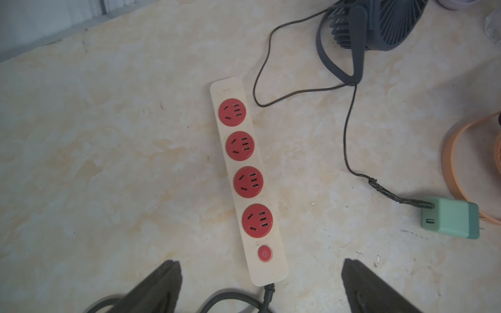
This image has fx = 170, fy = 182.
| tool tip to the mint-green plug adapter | 10.2in |
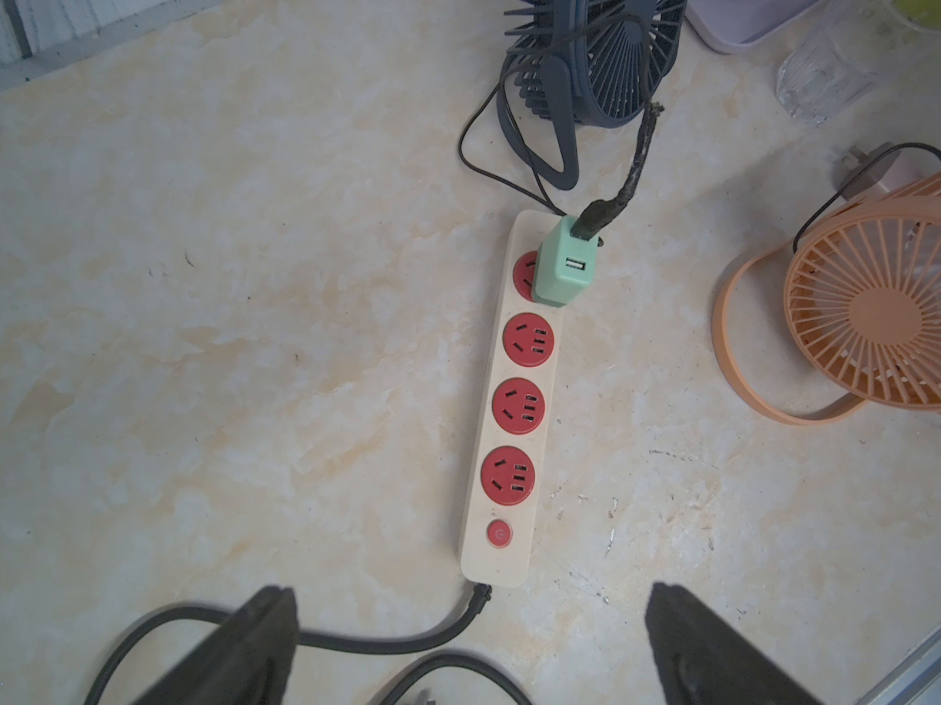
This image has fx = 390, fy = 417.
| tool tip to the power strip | 7.1in |
